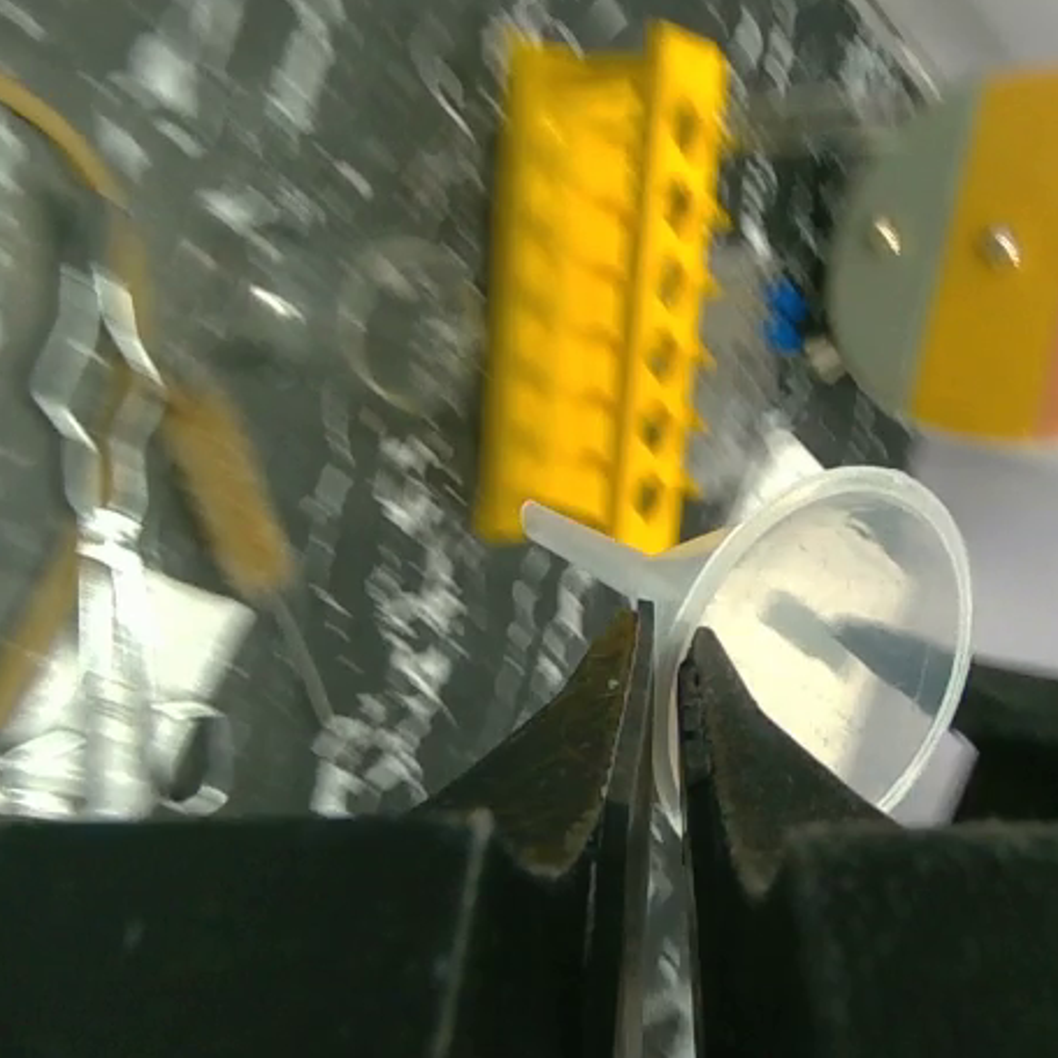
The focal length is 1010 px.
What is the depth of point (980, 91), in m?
0.61
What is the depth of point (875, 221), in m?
0.64
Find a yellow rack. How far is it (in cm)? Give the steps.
Position in the image: (606, 435)
Endpoints: (492, 274), (707, 291)
Apparent size = √((707 − 492)² + (291 − 274)²) = 216 px
True size ≈ 10.3 cm
Depth = focal length × true size ÷ apparent size = 1010 × 10.3 ÷ 216 = 48.2 cm
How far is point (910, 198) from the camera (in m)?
0.63
